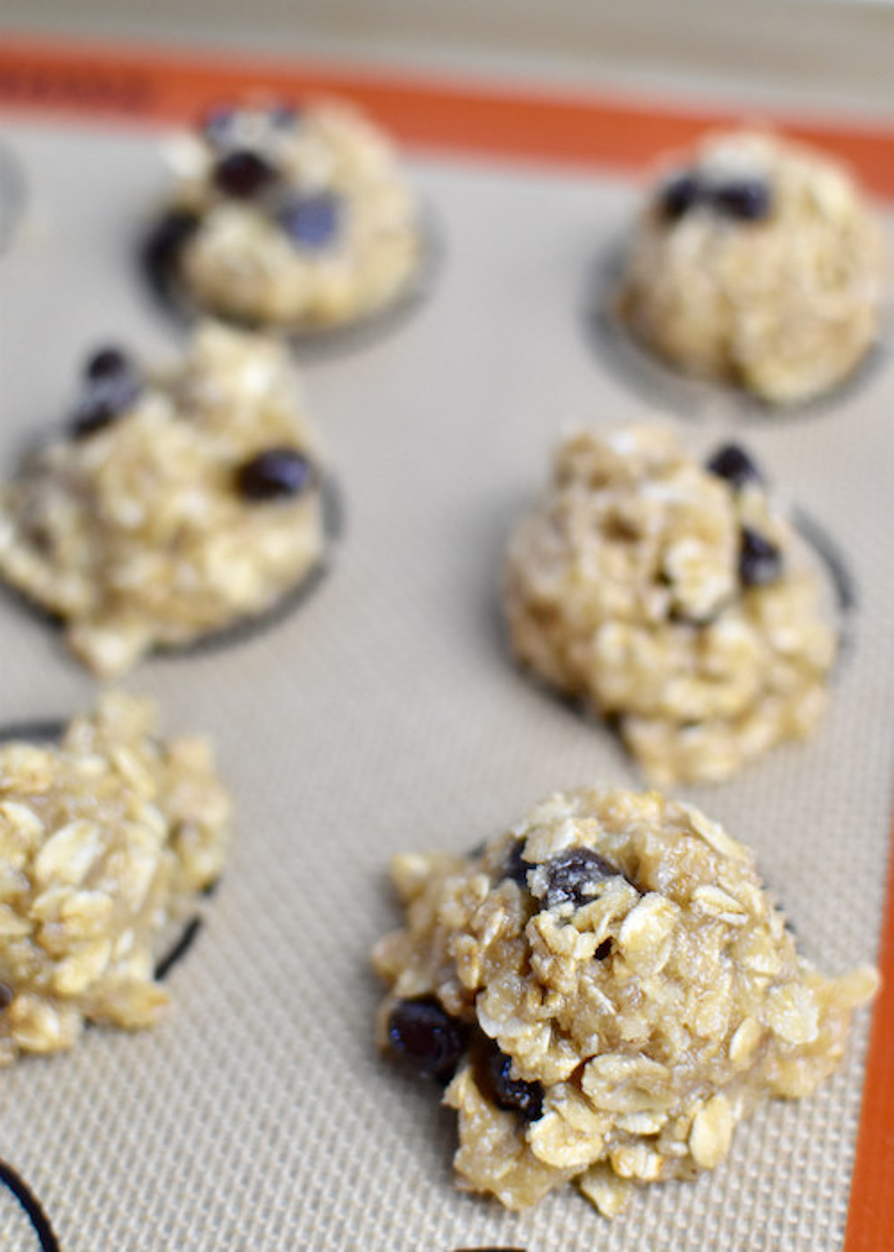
1. Would a ruler show the raw cookie dough at pixel x=603, y=995 as wider than 1 in?
yes
